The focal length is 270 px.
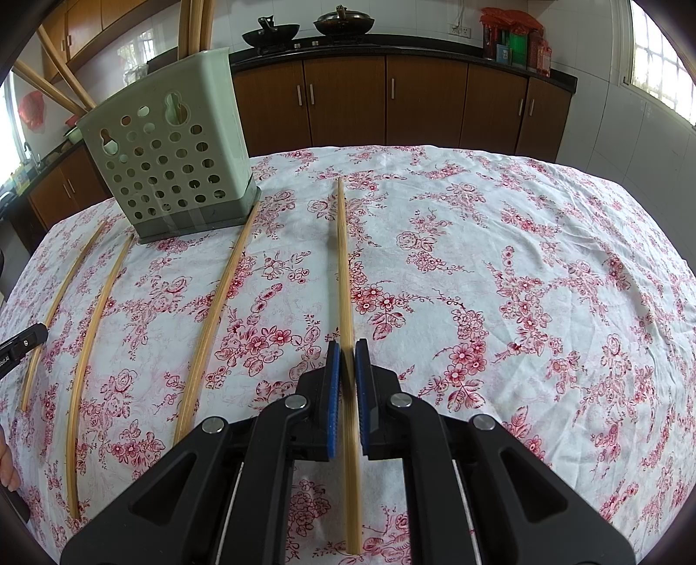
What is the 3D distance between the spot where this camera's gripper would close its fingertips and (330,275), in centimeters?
5.2

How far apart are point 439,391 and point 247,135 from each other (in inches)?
53.92

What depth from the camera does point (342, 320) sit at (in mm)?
137

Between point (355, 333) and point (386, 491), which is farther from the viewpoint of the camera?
point (355, 333)

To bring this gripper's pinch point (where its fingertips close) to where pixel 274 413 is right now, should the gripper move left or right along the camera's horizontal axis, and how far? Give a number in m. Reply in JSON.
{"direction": "left", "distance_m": 0.022}

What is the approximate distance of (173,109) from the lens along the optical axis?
0.384ft

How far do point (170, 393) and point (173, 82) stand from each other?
0.596 feet

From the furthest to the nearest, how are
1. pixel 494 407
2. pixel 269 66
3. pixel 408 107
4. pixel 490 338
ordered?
pixel 408 107 → pixel 269 66 → pixel 490 338 → pixel 494 407

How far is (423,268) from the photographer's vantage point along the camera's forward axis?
0.531ft

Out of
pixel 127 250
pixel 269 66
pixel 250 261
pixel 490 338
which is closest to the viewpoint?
pixel 490 338

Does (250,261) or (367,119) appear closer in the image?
(250,261)

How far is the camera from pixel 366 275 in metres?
0.159

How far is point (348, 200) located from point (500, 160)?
0.227m

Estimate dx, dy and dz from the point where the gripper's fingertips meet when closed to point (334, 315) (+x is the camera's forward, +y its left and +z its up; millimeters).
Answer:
(12, 8, 19)

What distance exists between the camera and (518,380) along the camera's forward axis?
0.108 metres

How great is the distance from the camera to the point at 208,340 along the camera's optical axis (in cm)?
13.0

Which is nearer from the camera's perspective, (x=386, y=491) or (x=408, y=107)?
(x=386, y=491)

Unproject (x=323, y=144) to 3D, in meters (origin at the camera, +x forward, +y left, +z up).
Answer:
(1.193, 0.118, 0.675)

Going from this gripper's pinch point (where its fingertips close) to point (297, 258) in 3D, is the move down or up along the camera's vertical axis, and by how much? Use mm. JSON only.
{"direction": "up", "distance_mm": 52}

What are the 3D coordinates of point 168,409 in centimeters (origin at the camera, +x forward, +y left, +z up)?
(10.5, 9.3, -6.6)

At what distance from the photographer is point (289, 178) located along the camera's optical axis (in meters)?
0.243

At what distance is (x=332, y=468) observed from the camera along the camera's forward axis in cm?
9.1

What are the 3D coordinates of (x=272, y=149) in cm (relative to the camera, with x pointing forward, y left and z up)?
(119.0, 37.4, 66.2)

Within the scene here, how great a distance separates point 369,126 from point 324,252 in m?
1.205

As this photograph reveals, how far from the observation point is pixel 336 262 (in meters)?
0.167

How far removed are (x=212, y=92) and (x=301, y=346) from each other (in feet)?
0.527

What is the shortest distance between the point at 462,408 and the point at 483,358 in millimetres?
29
